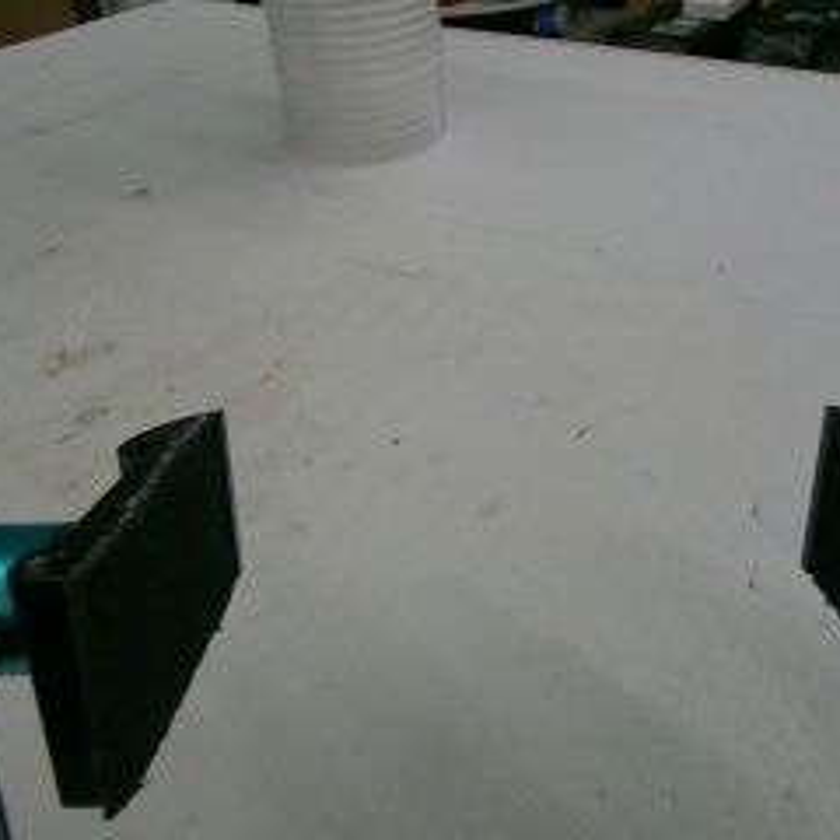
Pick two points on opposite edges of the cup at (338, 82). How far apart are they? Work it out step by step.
Physical size ≈ 6.7 cm
Opposite edges: (278, 82), (442, 82)
Size in the image = 442 - 278 = 164 px
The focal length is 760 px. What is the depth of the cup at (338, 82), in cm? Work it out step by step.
Distance = focal length × physical size / size in the image = 760 × 6.7 / 164 = 31.0 cm
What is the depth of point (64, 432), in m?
0.195
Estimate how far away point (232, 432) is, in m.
0.190
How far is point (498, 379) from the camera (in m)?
0.198
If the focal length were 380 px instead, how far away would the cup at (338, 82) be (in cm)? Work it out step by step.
Distance = focal length × physical size / size in the image = 380 × 6.7 / 164 = 15.5 cm
